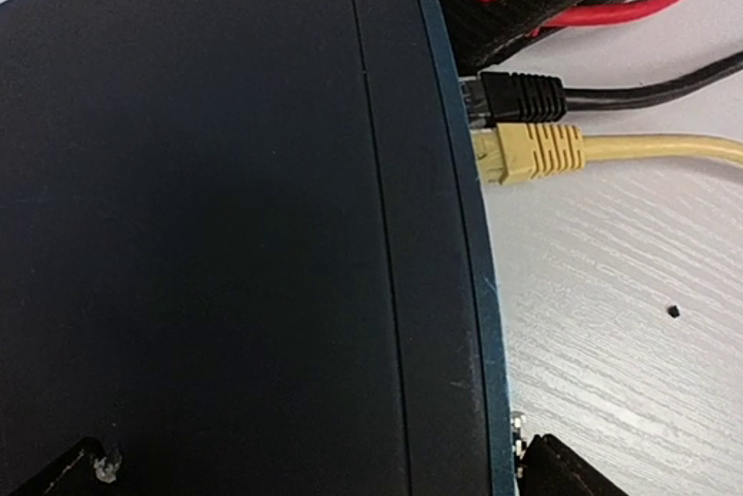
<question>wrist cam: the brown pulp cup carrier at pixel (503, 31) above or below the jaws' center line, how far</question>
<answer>Not in view.</answer>
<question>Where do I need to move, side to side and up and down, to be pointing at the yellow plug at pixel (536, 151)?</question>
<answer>Right 2.3 in / up 2.1 in.</answer>
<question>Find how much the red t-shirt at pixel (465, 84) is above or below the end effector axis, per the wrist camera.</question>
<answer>No red t-shirt visible.</answer>
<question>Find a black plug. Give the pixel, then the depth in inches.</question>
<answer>(523, 98), 4.8 in</answer>
